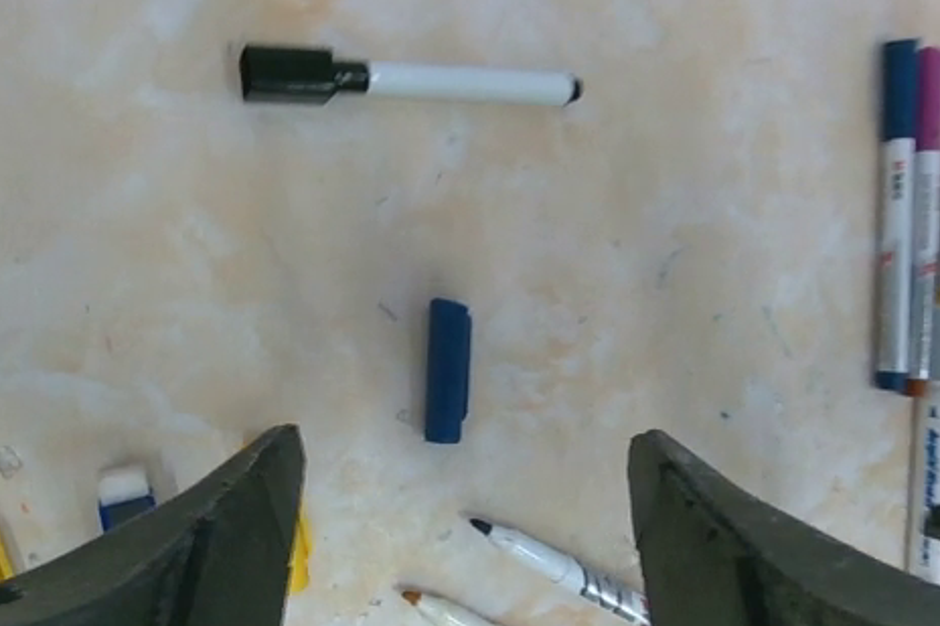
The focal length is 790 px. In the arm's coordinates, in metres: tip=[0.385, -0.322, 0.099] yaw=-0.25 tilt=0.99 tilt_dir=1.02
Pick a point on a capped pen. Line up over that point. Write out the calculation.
Capped pen: at (932, 207)
Spot straight below the gripper: (351, 430)
Gap right in the picture ≈ 0.236 m
Gap up in the picture ≈ 0.085 m
Picture right, in the arm's axes = (cos(yaw), sin(yaw)) = (cos(-0.25), sin(-0.25)) = (0.969, -0.247)
Picture up, in the arm's axes = (-sin(yaw), cos(yaw)) = (0.247, 0.969)
Move = gap right × picture right + gap up × picture up = 0.236 × (0.969, -0.247) + 0.085 × (0.247, 0.969) = (0.250, 0.024) m
New position = tip + move = (0.385, -0.322) + (0.250, 0.024) = (0.635, -0.298) m
Distance to move = √(0.250² + 0.024²) = 0.251 m
Lined up before moving (within 0.02 m)? 0.251 ≥ 0.02, so no
